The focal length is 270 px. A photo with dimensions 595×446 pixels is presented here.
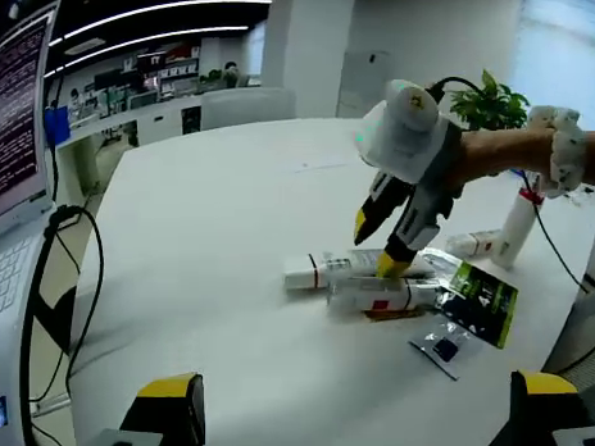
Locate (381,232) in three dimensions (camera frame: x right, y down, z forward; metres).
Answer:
(0.126, 0.013, 0.394)

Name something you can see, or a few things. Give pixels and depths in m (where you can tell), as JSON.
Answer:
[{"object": "white bottle", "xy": [516, 228], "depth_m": 0.289}, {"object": "potted plant", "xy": [489, 103], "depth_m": 0.810}, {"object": "black cable", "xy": [101, 264]}, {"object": "small dark sachet", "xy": [440, 346], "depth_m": 0.218}]

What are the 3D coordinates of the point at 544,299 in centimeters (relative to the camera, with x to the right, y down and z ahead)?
(35.3, 9.9, 25.8)

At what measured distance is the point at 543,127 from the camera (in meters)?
0.166

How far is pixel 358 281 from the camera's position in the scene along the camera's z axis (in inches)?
10.16

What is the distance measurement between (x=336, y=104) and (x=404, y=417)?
3.235 m

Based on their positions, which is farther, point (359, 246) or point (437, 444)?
point (359, 246)

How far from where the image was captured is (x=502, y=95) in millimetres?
806

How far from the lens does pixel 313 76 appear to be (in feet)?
8.498

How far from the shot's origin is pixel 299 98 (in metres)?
2.678

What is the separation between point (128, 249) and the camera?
0.358 m

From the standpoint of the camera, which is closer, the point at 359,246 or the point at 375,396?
the point at 375,396

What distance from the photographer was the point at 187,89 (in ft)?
11.743

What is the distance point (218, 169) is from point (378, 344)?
1.703 ft

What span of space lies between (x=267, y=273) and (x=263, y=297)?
0.039m

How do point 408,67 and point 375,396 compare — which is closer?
point 375,396

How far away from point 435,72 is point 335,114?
1.285m

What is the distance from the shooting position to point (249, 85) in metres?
3.974
